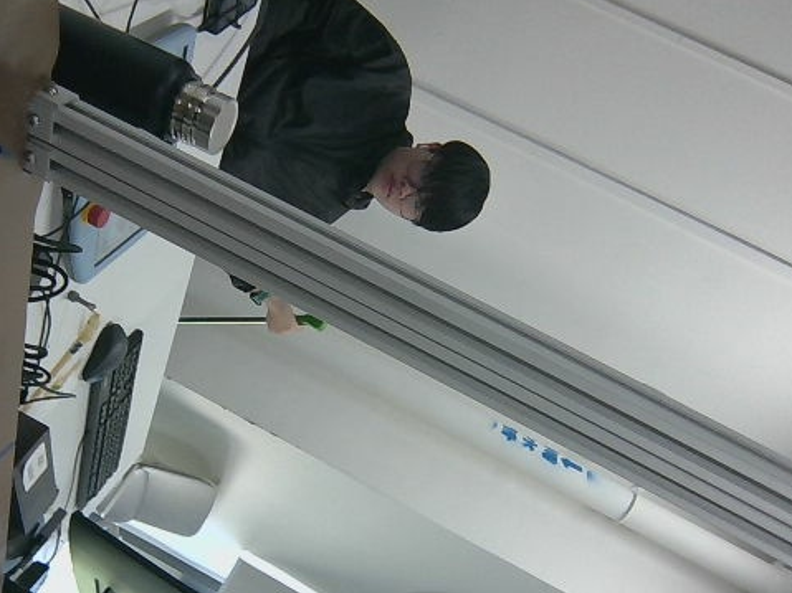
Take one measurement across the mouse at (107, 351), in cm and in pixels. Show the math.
True size: about 10.3 cm
Edge pixels: (92, 382), (120, 328)
Size in the image = sqrt((120 - 92)^2 + (382 - 328)^2) = 61 px
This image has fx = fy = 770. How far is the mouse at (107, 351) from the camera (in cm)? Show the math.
Depth = focal length * true size / size in the image = 770 * 10.3 / 61 = 130.0 cm
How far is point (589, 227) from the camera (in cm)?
242.5
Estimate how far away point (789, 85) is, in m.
2.019
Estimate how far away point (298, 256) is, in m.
0.544
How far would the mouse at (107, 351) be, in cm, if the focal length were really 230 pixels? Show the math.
Depth = focal length * true size / size in the image = 230 * 10.3 / 61 = 38.8 cm
